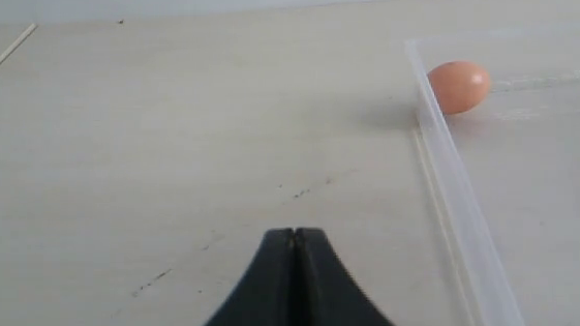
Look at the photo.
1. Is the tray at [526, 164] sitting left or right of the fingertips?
Right, I think.
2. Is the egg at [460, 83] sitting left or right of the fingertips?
Right, I think.
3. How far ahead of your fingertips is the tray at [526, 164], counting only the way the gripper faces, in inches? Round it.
Estimated 8 inches.
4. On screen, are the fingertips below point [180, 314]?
No.
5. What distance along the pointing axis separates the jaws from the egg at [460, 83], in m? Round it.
0.25 meters more.
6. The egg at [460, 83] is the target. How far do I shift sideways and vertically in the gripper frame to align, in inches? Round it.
In the tool frame, pointing the fingers straight at the egg at [460, 83] calls for a shift of 5 inches to the right and 1 inch down.
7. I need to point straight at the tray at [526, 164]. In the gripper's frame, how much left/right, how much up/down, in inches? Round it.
You'd move 6 inches to the right and 3 inches down.
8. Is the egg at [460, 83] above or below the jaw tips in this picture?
In the picture, the egg at [460, 83] is above the jaw tips.
